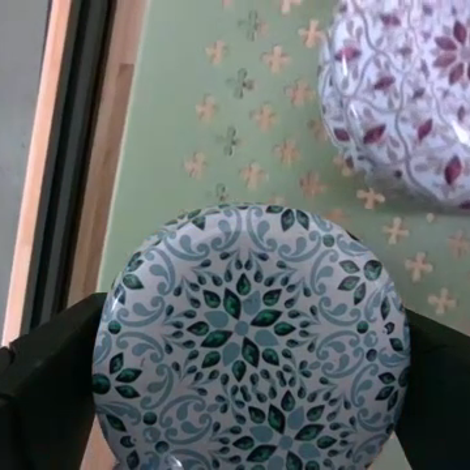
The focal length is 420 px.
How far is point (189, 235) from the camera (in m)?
0.082
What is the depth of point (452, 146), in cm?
7.8
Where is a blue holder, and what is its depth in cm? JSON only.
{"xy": [251, 346], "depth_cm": 8.3}
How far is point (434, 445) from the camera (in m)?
0.078
